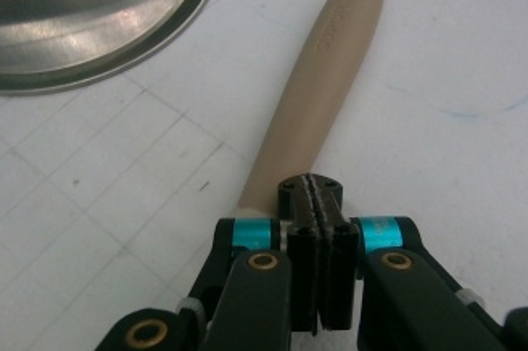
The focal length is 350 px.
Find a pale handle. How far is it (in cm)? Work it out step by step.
Location: (337, 42)
Endpoints: (282, 96), (333, 119)
Size in pixels = √((333 − 282)² + (119 − 96)²) = 56 px
Physical size ≈ 2.0 cm
Depth = focal length × physical size / size in pixels = 350 × 2.0 / 56 = 12.5 cm
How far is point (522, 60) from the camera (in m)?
0.140
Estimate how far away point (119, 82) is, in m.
0.135
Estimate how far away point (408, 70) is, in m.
0.138
